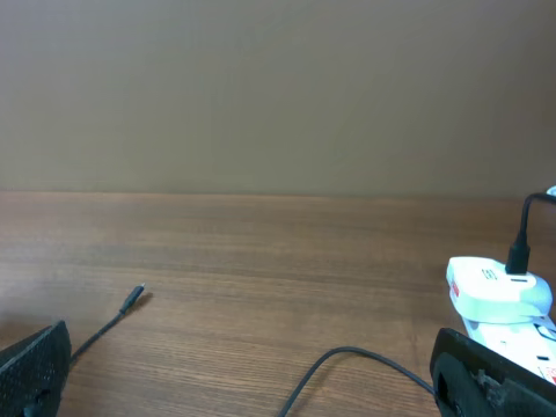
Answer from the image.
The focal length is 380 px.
- Work out how far left or right the socket strip at 519,339 is from the claw. Give it in m.
- right 0.208 m
- How far does the socket strip at 519,339 lie from the point of view of this shot in m?
- 0.290 m
